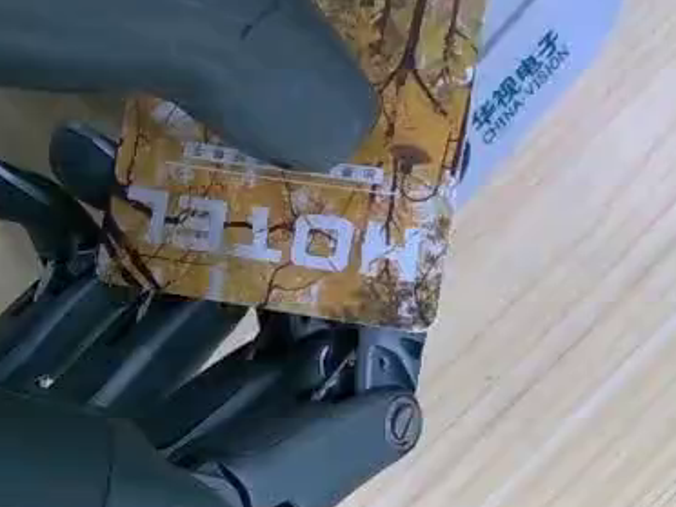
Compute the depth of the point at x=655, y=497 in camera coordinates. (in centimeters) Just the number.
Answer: 21.6
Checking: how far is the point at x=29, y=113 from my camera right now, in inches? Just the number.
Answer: 6.6
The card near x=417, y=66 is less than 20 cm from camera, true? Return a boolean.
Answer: True
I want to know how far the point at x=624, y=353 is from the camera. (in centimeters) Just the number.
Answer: 20.3
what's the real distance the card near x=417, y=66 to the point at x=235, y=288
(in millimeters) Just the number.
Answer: 45
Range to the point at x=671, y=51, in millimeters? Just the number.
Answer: 187
